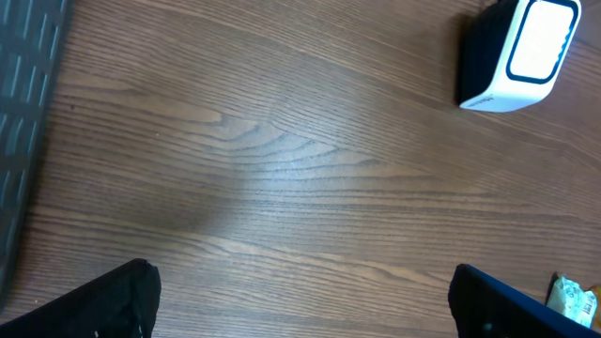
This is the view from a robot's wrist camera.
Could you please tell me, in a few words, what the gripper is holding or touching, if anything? Nothing at all
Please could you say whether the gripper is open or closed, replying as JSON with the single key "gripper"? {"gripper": "open"}
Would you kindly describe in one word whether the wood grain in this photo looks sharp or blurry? Sharp
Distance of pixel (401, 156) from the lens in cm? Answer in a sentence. Pixel (401, 156) lies at roughly 37.0 centimeters from the camera.
